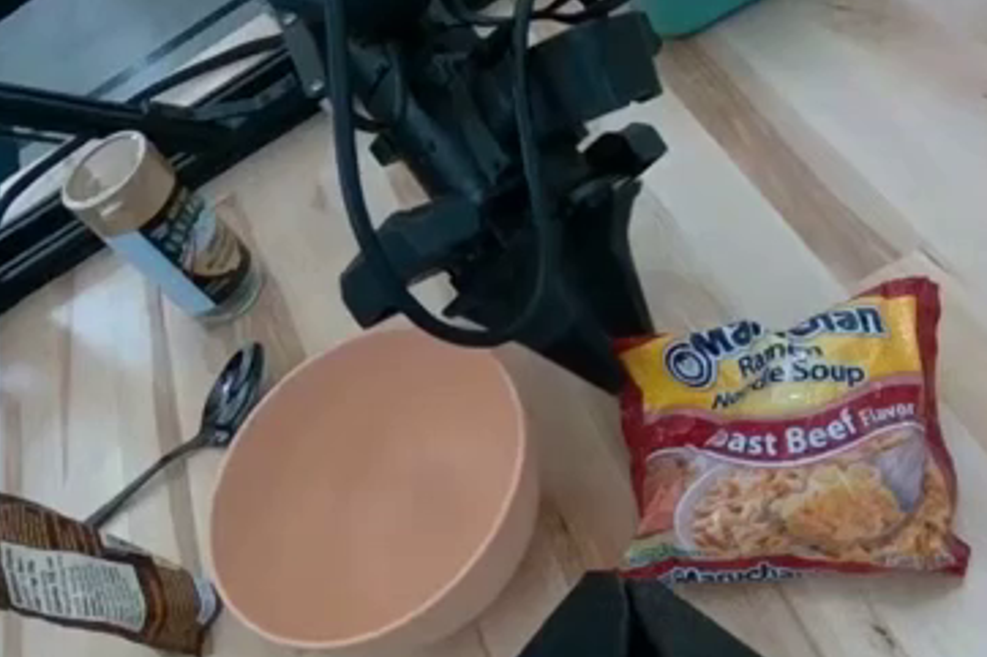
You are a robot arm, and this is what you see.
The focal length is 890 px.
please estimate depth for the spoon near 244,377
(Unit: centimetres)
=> The camera is 49.8 centimetres from the spoon near 244,377.
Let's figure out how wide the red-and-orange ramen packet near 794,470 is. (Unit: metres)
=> Something like 0.122 metres.
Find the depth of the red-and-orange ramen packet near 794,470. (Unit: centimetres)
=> The red-and-orange ramen packet near 794,470 sits about 32.5 centimetres away.
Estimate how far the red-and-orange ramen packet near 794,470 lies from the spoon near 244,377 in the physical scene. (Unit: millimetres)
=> They're about 317 millimetres apart.
